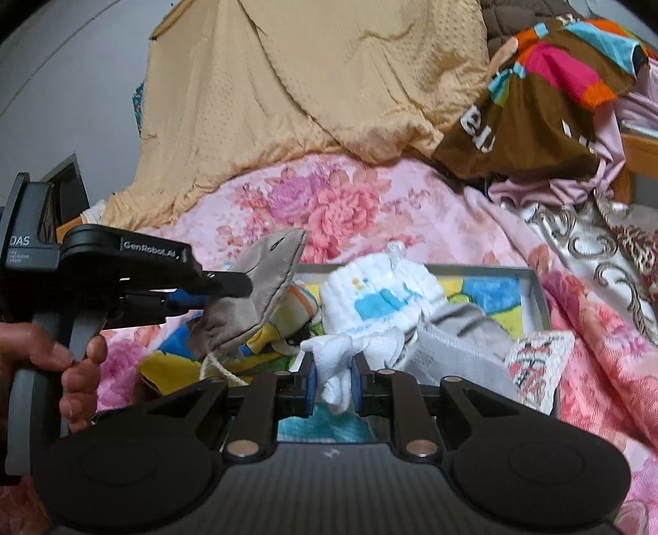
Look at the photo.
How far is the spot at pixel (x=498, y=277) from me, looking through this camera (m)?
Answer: Estimated at 0.299 m.
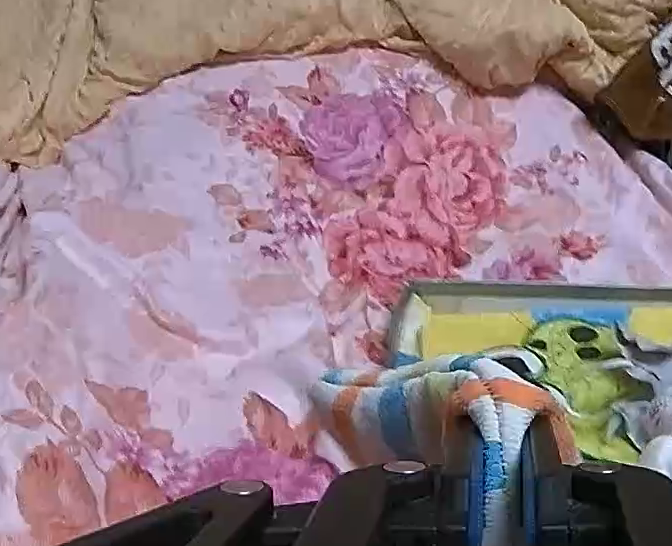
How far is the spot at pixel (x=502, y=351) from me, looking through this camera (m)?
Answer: Estimated at 0.573 m.
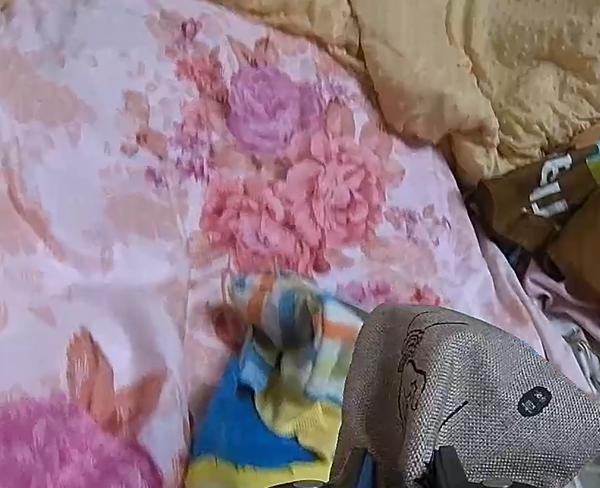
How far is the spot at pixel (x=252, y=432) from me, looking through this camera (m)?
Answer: Estimated at 0.323 m.
